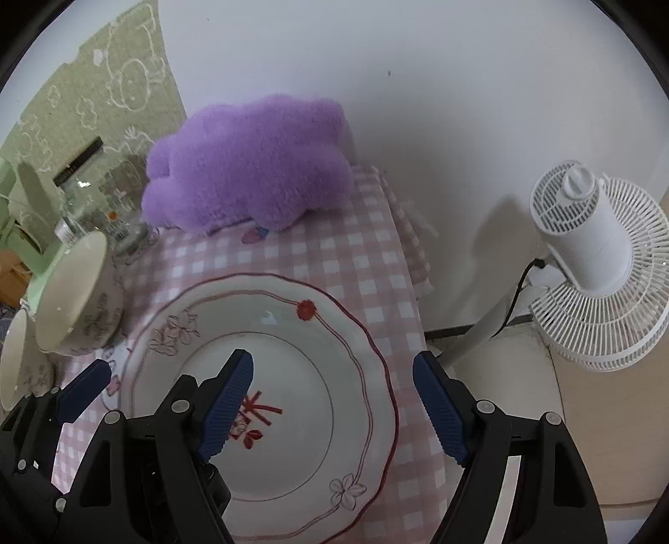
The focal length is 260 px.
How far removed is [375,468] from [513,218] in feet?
1.522

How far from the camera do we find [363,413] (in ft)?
0.398

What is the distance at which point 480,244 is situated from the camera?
1.430ft

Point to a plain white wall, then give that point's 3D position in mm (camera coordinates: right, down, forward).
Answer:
[417,84], at (92, -219, 203)

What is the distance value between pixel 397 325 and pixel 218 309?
4.80 inches

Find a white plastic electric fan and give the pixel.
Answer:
[598,268]

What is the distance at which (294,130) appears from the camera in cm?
18.3

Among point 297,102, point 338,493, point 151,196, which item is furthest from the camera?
point 151,196

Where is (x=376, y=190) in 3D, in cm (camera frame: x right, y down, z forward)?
(4.5, -10.1, 25.3)

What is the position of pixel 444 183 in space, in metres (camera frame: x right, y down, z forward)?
(0.160, -0.147, 0.321)

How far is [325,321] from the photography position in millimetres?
148

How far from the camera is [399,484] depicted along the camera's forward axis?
4.57 inches

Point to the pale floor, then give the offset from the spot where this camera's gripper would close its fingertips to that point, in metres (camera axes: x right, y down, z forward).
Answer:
(524, 383), offset (0.757, 0.346, 0.626)

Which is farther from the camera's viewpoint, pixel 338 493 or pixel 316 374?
pixel 316 374

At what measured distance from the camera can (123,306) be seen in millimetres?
198

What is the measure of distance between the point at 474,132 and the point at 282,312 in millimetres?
314

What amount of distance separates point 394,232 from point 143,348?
22.1 centimetres

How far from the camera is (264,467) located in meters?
0.127

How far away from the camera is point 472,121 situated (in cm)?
23.5

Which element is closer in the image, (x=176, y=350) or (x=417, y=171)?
(x=176, y=350)
